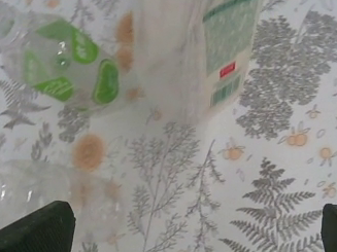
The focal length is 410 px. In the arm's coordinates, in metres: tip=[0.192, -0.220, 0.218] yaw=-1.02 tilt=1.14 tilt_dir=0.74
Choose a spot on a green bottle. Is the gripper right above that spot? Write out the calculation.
Green bottle: at (62, 66)
Spot straight below the gripper: (293, 235)
Error right in the picture ≈ -0.168 m
Error up in the picture ≈ 0.139 m
Picture right, in the arm's axes = (cos(yaw), sin(yaw)) = (cos(-1.02), sin(-1.02)) = (0.523, -0.852)
Picture up, in the arm's axes = (-sin(yaw), cos(yaw)) = (0.852, 0.523)
Move = error right × picture right + error up × picture up = -0.168 × (0.523, -0.852) + 0.139 × (0.852, 0.523) = (0.031, 0.216) m
Target = tip + move = (0.192, -0.220) + (0.031, 0.216) = (0.223, -0.004) m
Length of the move = √(0.031² + 0.216²) = 0.218 m
Lined up (within 0.02 m)? 0.218 ≥ 0.02, so no
